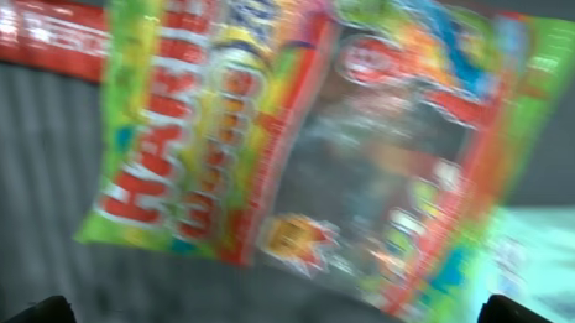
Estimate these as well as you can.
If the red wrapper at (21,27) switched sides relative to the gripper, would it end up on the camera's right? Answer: yes
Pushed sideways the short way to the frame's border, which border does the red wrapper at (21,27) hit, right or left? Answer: left
